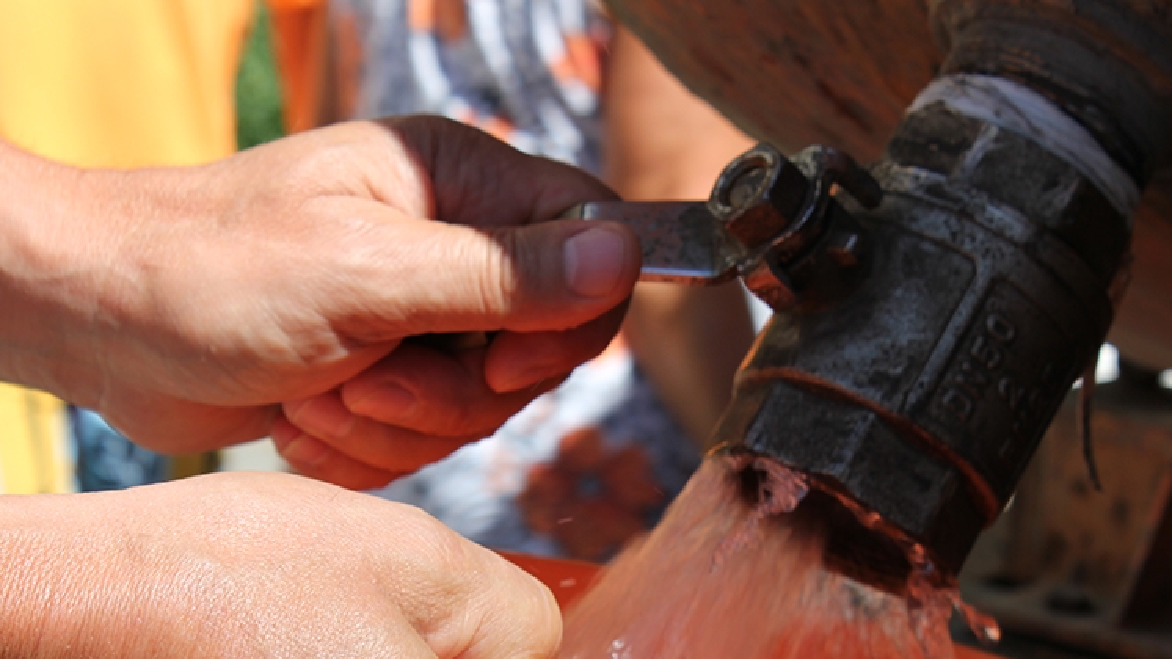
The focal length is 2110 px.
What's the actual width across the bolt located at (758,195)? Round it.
2 cm.
